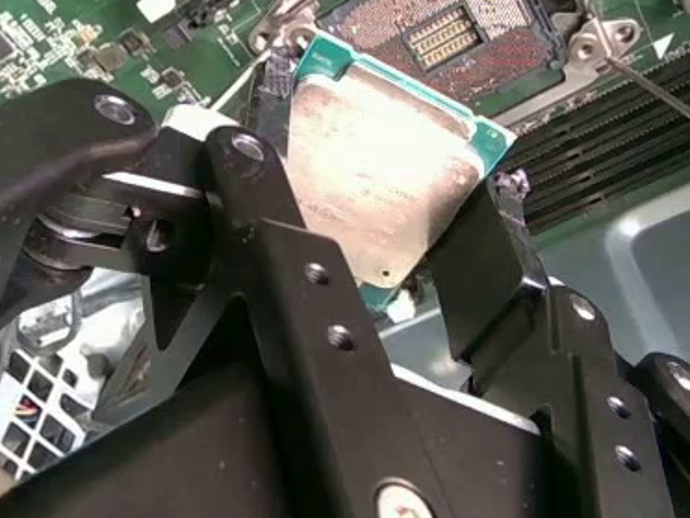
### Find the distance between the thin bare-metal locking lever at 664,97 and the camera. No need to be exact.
roughly 20 centimetres

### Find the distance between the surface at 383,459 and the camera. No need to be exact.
roughly 7 centimetres

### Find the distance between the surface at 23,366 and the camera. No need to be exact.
roughly 30 centimetres

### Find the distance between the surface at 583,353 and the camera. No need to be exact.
roughly 11 centimetres

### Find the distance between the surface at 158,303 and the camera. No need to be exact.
roughly 12 centimetres

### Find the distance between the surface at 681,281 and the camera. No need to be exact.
roughly 23 centimetres

